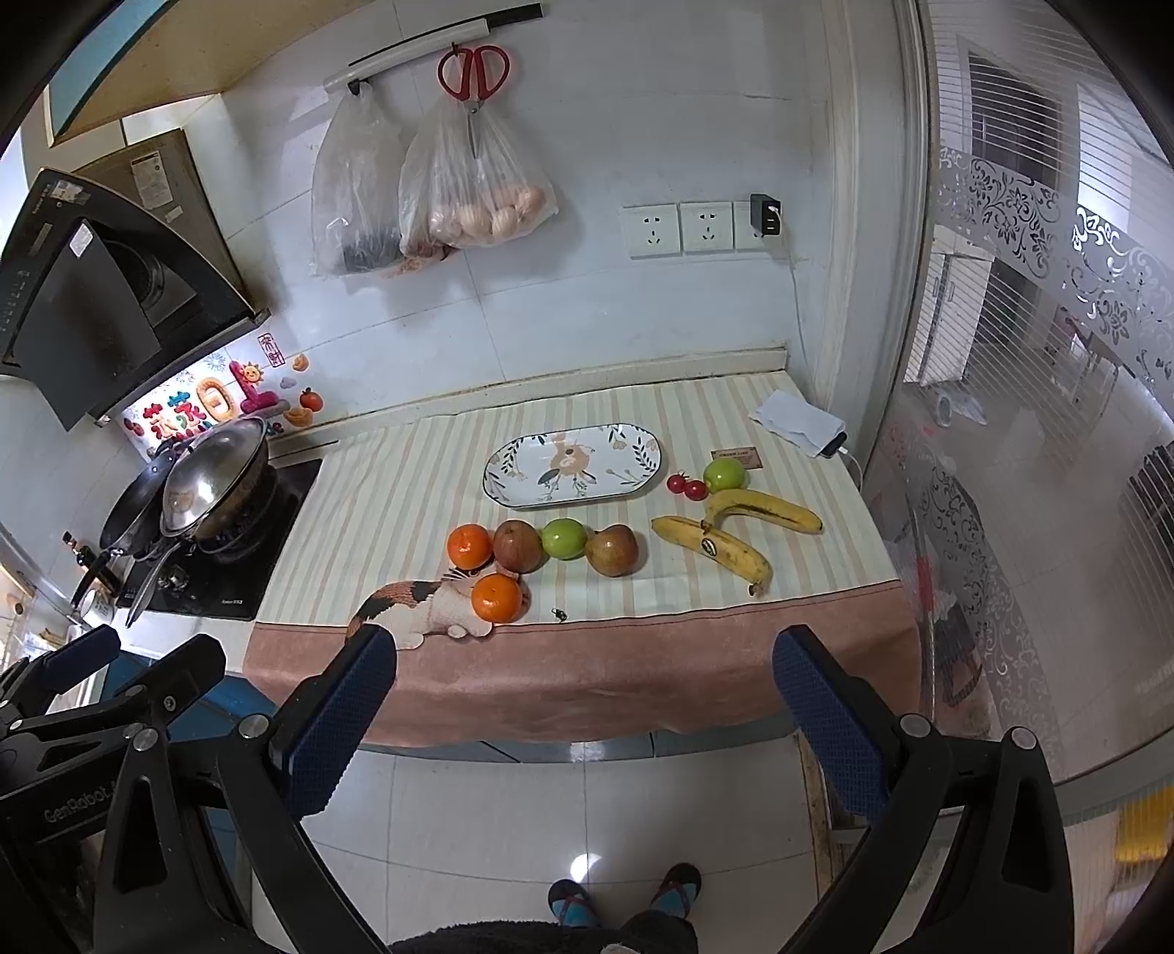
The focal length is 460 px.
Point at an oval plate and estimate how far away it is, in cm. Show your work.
Pixel: (596, 461)
Edges: (483, 478), (660, 454)
Apparent size = sqrt((660 - 483)^2 + (478 - 454)^2) = 179 px
True size: about 28.1 cm
Distance = focal length * true size / apparent size = 460 * 28.1 / 179 = 72.2 cm
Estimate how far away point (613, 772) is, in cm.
106.2
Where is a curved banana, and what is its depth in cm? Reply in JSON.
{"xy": [682, 531], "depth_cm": 57.9}
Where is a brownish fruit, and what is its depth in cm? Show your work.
Pixel: (613, 551)
Edges: (591, 564), (637, 541)
Apparent size = sqrt((637 - 591)^2 + (564 - 541)^2) = 51 px
True size: about 6.3 cm
Distance = focal length * true size / apparent size = 460 * 6.3 / 51 = 56.8 cm
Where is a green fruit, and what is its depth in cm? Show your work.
Pixel: (564, 538)
Edges: (541, 539), (586, 539)
Apparent size = 586 - 541 = 45 px
True size: about 5.8 cm
Distance = focal length * true size / apparent size = 460 * 5.8 / 45 = 59.3 cm
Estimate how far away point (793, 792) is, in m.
0.923
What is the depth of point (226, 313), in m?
0.582
